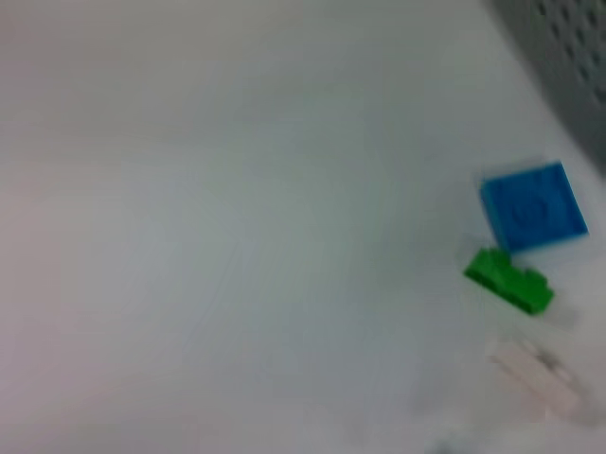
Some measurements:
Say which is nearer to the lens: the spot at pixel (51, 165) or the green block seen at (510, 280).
The green block seen at (510, 280)
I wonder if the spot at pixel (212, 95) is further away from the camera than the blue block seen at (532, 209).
Yes
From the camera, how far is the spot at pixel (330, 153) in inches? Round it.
10in
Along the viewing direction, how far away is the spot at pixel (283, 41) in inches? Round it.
11in
